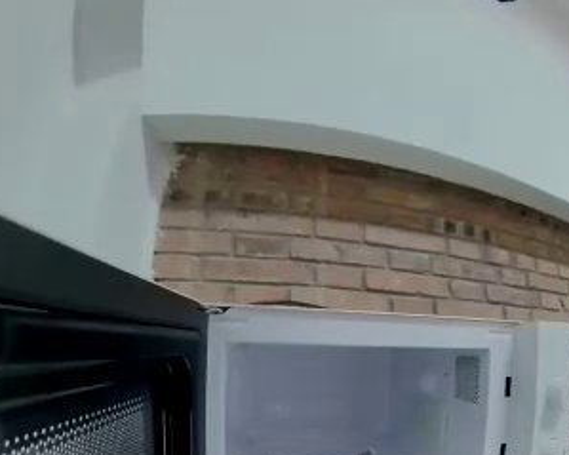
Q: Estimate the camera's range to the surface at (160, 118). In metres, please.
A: 0.617 m
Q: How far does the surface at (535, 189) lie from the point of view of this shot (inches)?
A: 25.9 in
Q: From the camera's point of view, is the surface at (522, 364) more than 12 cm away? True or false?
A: True
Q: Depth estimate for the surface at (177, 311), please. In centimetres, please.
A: 16.7 cm
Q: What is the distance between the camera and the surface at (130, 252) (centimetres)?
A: 55.7 cm
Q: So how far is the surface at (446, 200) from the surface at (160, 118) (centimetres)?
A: 73.8 cm
